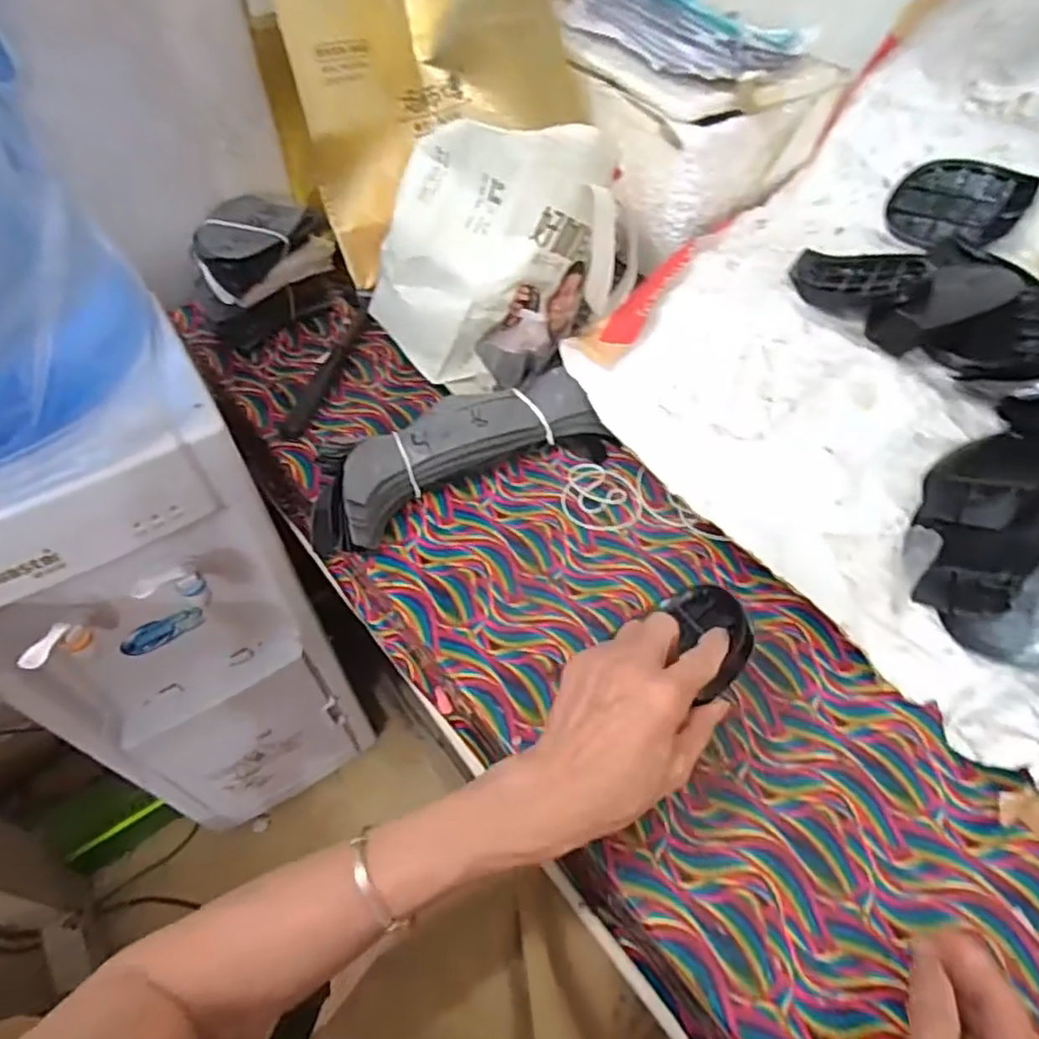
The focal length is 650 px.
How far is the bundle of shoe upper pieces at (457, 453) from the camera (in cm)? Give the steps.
Edges: (311, 517), (584, 390)
Physical span ≈ 27.0 cm
Span in the image = sqrt((584 - 311)^2 + (517 - 390)^2) = 301 px
Distance = focal length * physical span / span in the image = 650 * 27.0 / 301 = 58.3 cm
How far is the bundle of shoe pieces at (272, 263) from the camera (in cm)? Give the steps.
Edges: (254, 194), (254, 351)
Physical span ≈ 17.7 cm
Span in the image = 351 - 194 = 157 px
Distance = focal length * physical span / span in the image = 650 * 17.7 / 157 = 73.3 cm
